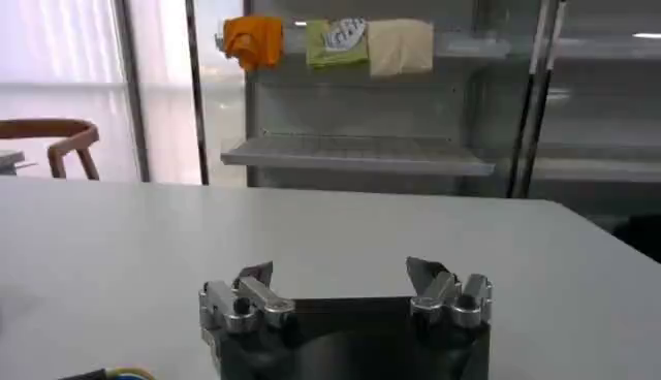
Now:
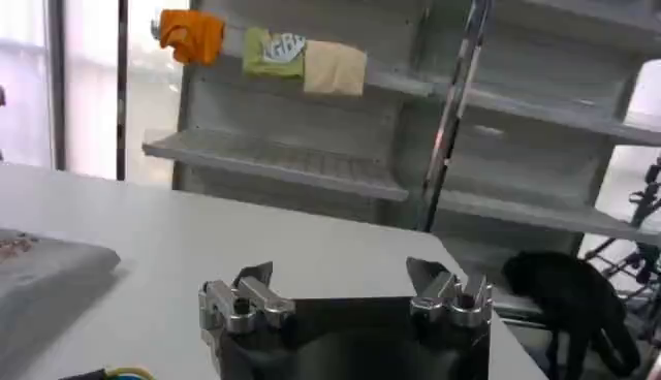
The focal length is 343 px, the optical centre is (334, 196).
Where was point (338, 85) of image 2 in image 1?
[405, 62]
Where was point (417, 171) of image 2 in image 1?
[501, 143]
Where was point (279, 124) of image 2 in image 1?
[343, 116]
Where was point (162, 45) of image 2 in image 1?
[228, 56]
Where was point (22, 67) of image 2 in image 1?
[110, 105]
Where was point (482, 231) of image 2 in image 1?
[580, 200]
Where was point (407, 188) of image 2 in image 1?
[491, 161]
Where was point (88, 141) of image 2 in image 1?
[168, 162]
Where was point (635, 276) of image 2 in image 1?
out of view
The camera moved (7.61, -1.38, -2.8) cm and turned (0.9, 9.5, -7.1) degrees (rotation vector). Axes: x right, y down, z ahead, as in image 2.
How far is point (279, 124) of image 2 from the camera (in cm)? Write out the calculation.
Same point in image 1: (343, 116)
Lens distortion: small
With the camera's turn undone = (343, 116) rotated by (-0.9, -9.5, 7.1) degrees = (296, 119)
Parallax in x = 296 - 279 = 17 px
Pixels from centre = 296 - 334 = -38 px
Depth = (focal length * move right - pixels from centre * move ahead) / parallax = (343 * 7.61 - (-38) * (-2.8)) / 17 = (2610.23 - 106.4) / 17 = 2503.83 / 17 = 147.3 cm
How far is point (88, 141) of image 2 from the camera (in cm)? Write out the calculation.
Same point in image 1: (168, 162)
Lens distortion: small
With the camera's turn undone = (168, 162) rotated by (-0.9, -9.5, 7.1) degrees = (97, 138)
Parallax in x = 97 - 88 = 9 px, too small to triangulate
Depth by eye ≈ 170.6 cm
